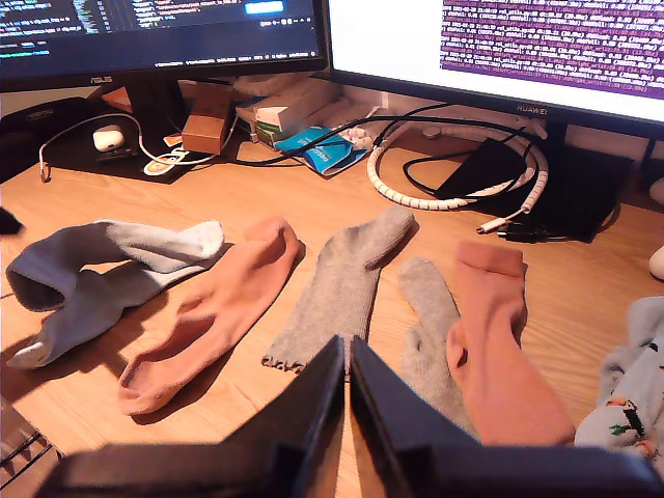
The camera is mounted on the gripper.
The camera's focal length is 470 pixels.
I want to know how far point (424, 225) is from the camera.
(A) 924 millimeters
(B) 543 millimeters
(C) 320 millimeters
(B) 543 millimeters
What's the depth of point (184, 263) in this frame?
(A) 1804 millimeters
(B) 516 millimeters
(C) 1189 millimeters
(D) 783 millimeters
(B) 516 millimeters
For my depth test, please say which of point (214, 208) and point (200, 342) is the farther object.
(A) point (200, 342)
(B) point (214, 208)
(B) point (214, 208)
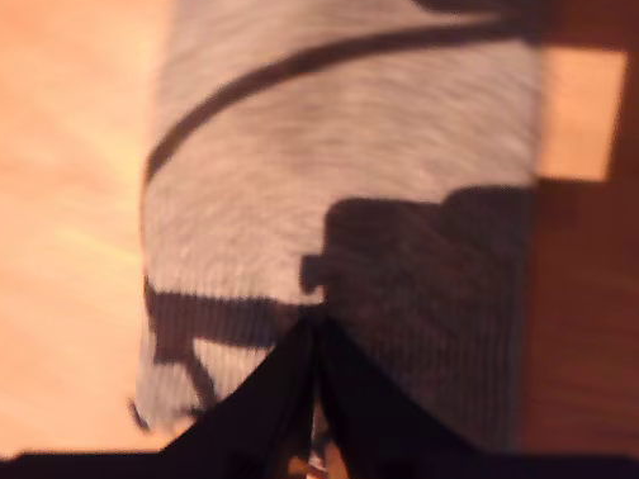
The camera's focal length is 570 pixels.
I want to know how far point (591, 434) is from the camera.
(A) 130 millimeters
(B) 67 millimeters
(A) 130 millimeters
What's the depth of point (247, 123) in this frame?
(A) 182 millimeters
(B) 123 millimeters
(C) 269 millimeters
(B) 123 millimeters
For my depth test, please say which of point (413, 118) and point (27, 188) is the farther object.
(A) point (27, 188)
(B) point (413, 118)
(A) point (27, 188)
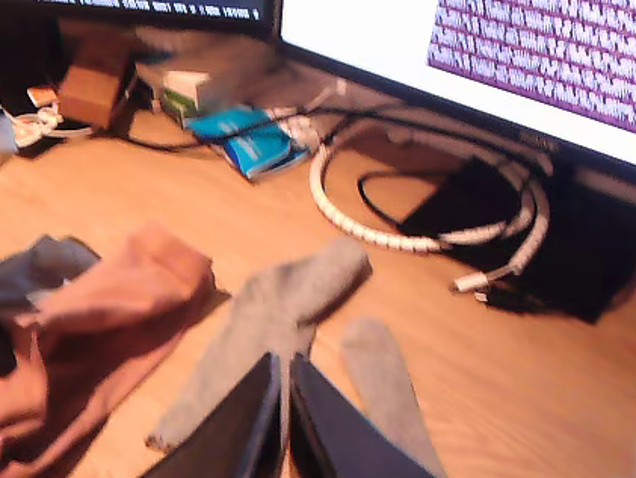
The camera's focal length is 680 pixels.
I want to know how far point (144, 76) is from the camera.
(A) 194 millimeters
(B) 306 millimeters
(C) 481 millimeters
(D) 758 millimeters
(D) 758 millimeters
What's the depth of point (166, 121) in this frame?
(A) 225 millimeters
(B) 338 millimeters
(C) 507 millimeters
(D) 760 millimeters
(D) 760 millimeters
